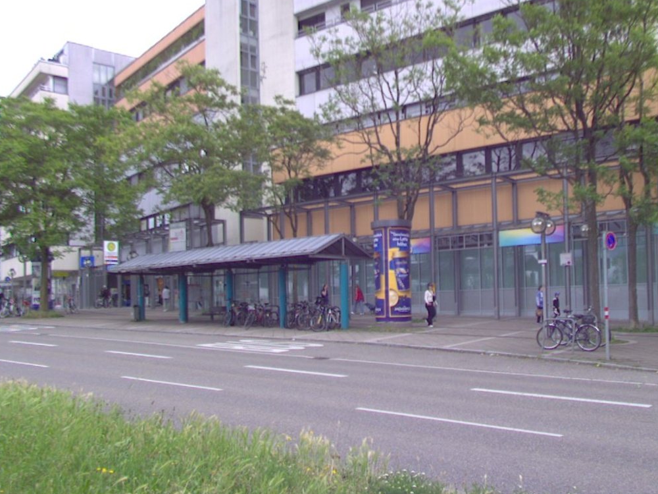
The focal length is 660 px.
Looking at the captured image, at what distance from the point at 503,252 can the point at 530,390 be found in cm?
2136

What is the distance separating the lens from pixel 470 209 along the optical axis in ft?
107

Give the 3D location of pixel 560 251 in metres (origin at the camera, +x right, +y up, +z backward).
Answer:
(9.76, -0.16, -26.89)

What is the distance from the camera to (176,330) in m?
28.9

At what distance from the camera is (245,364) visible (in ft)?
53.0

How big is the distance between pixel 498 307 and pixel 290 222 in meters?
11.0

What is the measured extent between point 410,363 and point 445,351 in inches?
101

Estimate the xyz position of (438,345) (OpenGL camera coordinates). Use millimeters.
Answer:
(3356, -2919, -19717)

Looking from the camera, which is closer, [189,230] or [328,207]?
[328,207]

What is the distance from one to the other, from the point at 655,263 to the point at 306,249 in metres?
14.9

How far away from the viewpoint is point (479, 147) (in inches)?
1288

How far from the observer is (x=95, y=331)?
3110 cm

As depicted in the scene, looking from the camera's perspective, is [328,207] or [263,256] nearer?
[263,256]

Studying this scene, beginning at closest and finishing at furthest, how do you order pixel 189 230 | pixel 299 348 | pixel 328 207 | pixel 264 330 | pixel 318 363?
pixel 318 363, pixel 299 348, pixel 264 330, pixel 328 207, pixel 189 230

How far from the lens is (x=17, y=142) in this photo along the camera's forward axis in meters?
41.1

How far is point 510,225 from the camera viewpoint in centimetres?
3051

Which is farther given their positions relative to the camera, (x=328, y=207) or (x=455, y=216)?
(x=328, y=207)

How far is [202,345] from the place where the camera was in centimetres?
2290

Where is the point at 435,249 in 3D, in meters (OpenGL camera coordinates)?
(5.38, -0.12, -32.61)

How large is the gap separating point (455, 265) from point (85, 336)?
17395 mm

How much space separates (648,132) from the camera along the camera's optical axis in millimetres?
17679

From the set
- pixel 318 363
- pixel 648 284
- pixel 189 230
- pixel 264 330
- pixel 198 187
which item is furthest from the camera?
pixel 189 230

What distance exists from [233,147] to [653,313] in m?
22.2
